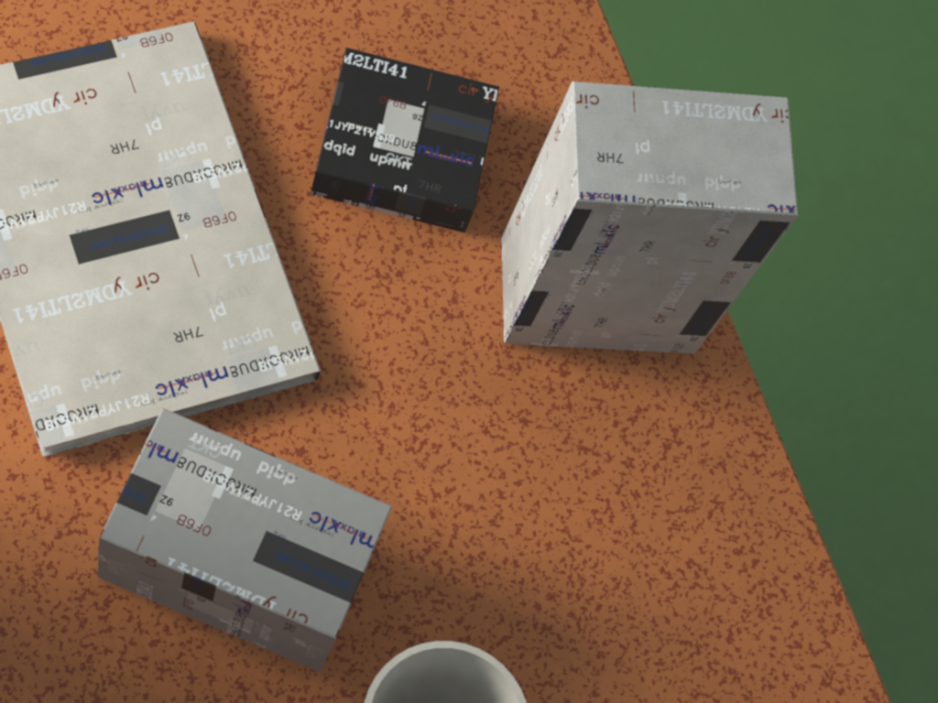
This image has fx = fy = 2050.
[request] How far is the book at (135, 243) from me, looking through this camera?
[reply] 1.039 m
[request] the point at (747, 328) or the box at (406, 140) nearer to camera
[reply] the box at (406, 140)
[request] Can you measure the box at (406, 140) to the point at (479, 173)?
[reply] 0.042 m
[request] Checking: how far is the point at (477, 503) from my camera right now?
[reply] 1.034 m
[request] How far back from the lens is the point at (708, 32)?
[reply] 2.124 m
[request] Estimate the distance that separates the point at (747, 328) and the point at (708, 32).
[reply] 0.332 m
